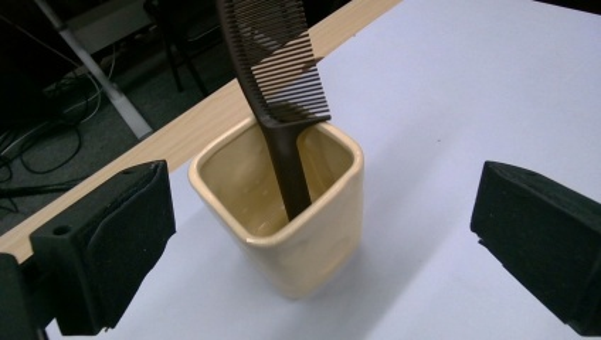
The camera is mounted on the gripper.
Let me know the depth of point (x=363, y=288). Report lengths in inches. No need to be exact. Answer in a sentence. -> The camera's distance to point (x=363, y=288) comes out to 9 inches.
Let me know the depth of point (x=400, y=233). Report lengths in inches. No need to be exact. Answer in a sentence. -> The camera's distance to point (x=400, y=233) comes out to 10 inches.
Let me know the depth of the cup at (x=298, y=234). Report lengths in inches. No need to be exact. Answer in a sentence. -> The camera's distance to the cup at (x=298, y=234) comes out to 6 inches.
Let me know the depth of point (x=498, y=102). Report lengths in inches. No need to be exact. Answer in a sentence. -> The camera's distance to point (x=498, y=102) comes out to 12 inches.
Let me know the depth of point (x=373, y=99). Report lengths in inches. No need to be exact. Answer in a sentence. -> The camera's distance to point (x=373, y=99) comes out to 14 inches.
Let me know the depth of point (x=203, y=214). Report lengths in inches. No need to be exact. Answer in a sentence. -> The camera's distance to point (x=203, y=214) comes out to 11 inches.
